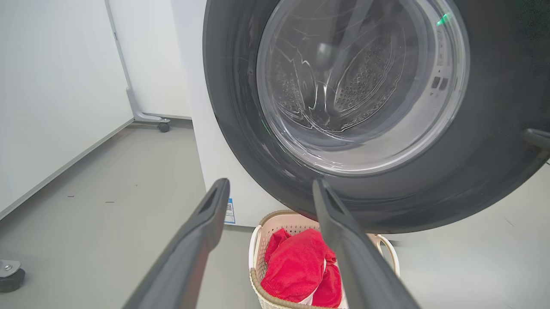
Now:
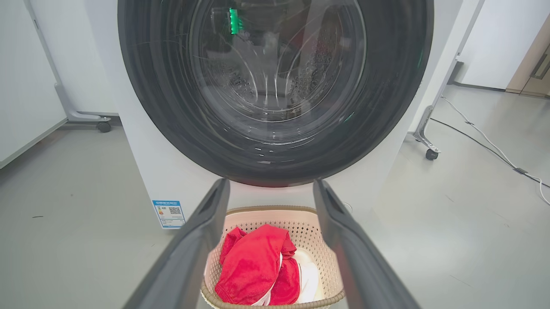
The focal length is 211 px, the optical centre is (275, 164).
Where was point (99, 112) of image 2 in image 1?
[161, 114]
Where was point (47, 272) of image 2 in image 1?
[118, 250]
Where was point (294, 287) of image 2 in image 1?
[335, 293]
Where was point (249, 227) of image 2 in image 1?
[293, 230]
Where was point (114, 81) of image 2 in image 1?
[191, 92]
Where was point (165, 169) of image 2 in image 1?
[223, 169]
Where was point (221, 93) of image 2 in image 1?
[280, 104]
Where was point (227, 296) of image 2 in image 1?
[273, 292]
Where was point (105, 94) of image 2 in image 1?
[167, 99]
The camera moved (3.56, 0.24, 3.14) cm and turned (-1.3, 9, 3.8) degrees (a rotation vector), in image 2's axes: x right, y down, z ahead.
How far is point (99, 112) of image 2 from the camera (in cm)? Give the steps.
Same point in image 1: (161, 114)
Lens distortion: too large to triangulate
Depth by eye ≈ 95.4 cm
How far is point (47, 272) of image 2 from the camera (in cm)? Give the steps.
Same point in image 1: (118, 250)
Lens distortion: too large to triangulate
Depth by eye ≈ 41.6 cm
